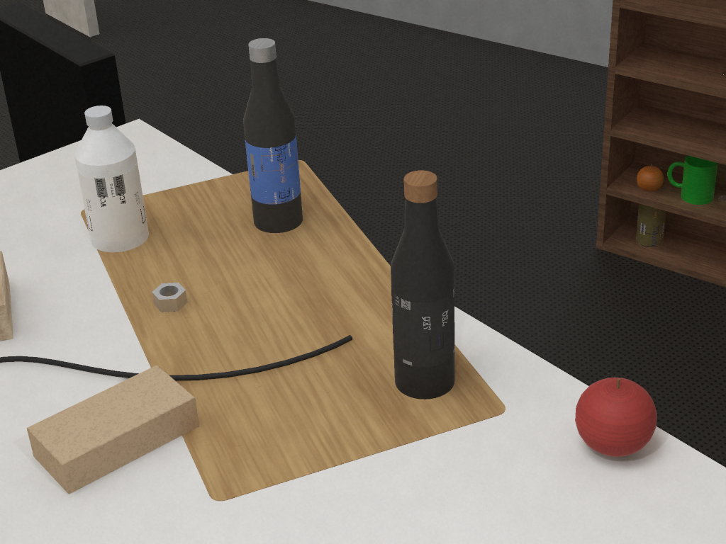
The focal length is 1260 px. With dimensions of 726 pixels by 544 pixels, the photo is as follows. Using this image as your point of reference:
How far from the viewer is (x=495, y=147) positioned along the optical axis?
3615 millimetres

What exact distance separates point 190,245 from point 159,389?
0.32m

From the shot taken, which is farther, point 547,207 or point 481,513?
point 547,207

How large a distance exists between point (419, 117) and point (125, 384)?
8.753 feet

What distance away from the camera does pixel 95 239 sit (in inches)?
58.89

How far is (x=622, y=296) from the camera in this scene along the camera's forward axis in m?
2.96

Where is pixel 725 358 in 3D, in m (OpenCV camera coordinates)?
(0.789, 0.189, 2.748)

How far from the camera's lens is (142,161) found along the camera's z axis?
168.8 centimetres

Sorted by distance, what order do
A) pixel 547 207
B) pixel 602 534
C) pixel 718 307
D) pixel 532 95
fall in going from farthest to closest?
pixel 532 95, pixel 547 207, pixel 718 307, pixel 602 534

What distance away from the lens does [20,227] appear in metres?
1.55

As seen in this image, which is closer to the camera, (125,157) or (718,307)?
(125,157)

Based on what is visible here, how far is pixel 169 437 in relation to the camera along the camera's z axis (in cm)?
120.0

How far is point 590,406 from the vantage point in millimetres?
1132

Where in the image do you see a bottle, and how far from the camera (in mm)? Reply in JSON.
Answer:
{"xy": [422, 296], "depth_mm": 1173}

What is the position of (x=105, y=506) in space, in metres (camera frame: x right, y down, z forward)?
(-0.231, 0.210, 1.134)

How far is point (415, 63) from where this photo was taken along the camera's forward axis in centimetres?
413.2

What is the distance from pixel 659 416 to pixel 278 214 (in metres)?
1.35

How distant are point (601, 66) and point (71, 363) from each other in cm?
304.0
